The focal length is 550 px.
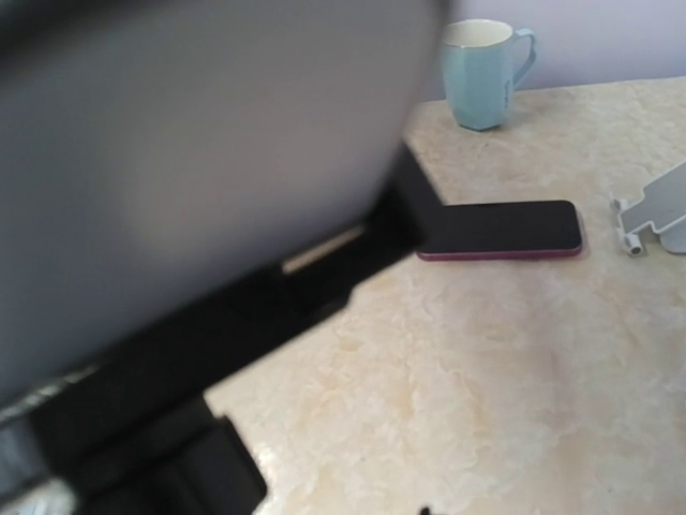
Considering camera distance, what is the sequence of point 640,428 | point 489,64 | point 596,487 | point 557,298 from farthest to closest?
point 489,64, point 557,298, point 640,428, point 596,487

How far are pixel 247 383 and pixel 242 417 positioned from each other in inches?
1.25

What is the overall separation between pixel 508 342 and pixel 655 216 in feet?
0.57

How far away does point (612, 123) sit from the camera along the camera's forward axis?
0.58 m

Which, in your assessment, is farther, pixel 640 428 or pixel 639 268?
pixel 639 268

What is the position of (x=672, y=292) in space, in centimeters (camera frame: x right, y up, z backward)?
(27.1, -2.8, -40.0)

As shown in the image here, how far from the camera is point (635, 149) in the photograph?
21.38 inches

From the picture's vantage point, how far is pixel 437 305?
1.456ft

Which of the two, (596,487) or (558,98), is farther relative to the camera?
(558,98)

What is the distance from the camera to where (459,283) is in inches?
17.93

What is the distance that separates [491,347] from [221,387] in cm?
21.3

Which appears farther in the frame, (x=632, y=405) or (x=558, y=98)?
(x=558, y=98)

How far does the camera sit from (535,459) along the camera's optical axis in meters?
0.33

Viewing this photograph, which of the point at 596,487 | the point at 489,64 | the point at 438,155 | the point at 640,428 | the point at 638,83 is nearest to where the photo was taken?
the point at 596,487

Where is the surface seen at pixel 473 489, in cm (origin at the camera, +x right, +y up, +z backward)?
(8.6, -14.7, -32.5)

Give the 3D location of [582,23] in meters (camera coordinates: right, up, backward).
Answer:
(0.323, 0.310, -0.653)

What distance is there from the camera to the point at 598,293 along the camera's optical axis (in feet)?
1.37

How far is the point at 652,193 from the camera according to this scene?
444 millimetres

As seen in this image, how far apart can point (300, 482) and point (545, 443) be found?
0.17 m

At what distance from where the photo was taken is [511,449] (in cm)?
34.0

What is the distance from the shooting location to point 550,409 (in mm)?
354

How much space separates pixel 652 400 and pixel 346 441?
215 millimetres

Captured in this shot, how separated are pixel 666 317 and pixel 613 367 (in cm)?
6.8
